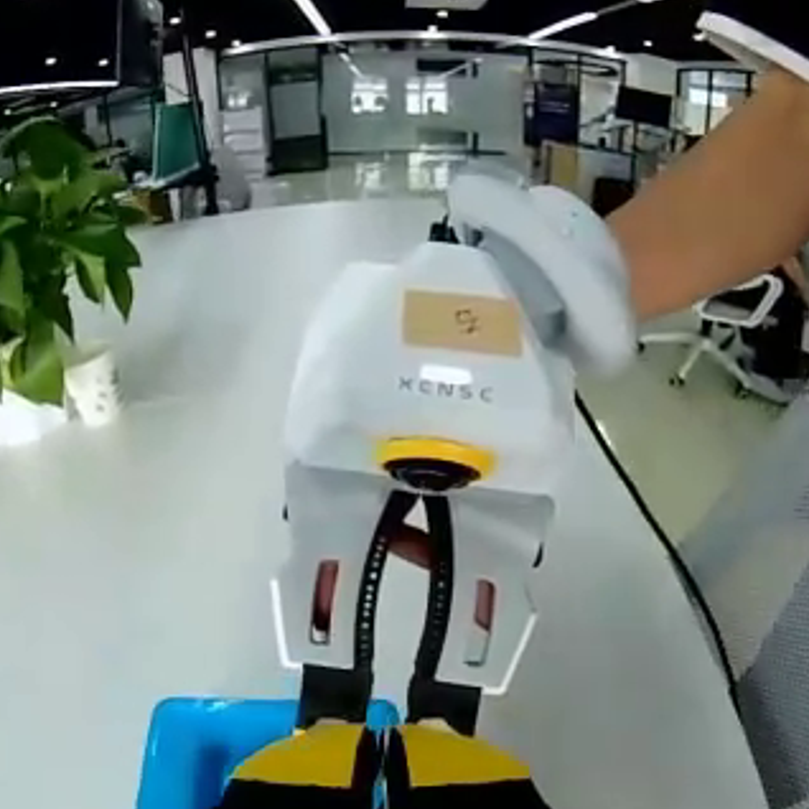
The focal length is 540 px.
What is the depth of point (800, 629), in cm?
26.1
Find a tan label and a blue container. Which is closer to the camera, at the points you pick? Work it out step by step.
Tan label: pixel (436, 321), depth ≈ 10.8 cm
Blue container: pixel (199, 736), depth ≈ 25.2 cm
Compare the depths: 10.8 < 25.2
Answer: tan label
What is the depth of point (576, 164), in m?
4.022
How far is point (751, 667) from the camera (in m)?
0.287
